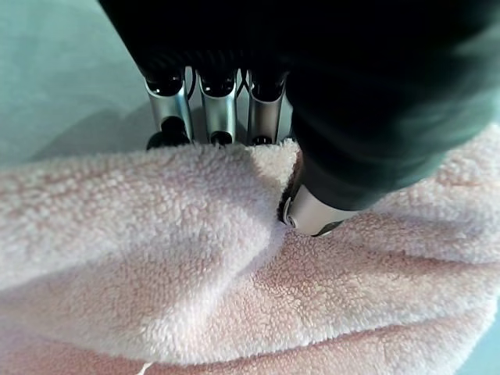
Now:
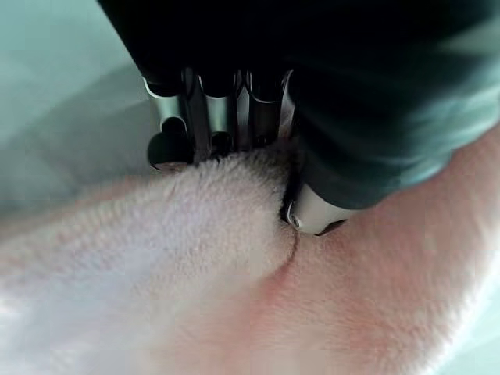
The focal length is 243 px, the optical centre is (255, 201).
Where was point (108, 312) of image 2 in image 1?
out of view
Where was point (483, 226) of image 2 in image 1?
out of view
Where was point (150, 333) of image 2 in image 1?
out of view
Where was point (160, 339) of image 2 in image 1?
out of view
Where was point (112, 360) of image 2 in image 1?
out of view
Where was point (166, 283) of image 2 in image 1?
out of view
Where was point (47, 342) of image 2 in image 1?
out of view
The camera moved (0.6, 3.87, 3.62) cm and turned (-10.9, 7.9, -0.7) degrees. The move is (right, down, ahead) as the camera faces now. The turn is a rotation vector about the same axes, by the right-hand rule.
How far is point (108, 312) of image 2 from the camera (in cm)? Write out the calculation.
In image 1: out of view, so can't triangulate
Estimated depth ≈ 11.6 cm
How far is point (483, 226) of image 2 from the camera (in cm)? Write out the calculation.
In image 1: out of view, so can't triangulate
Estimated depth ≈ 11.7 cm
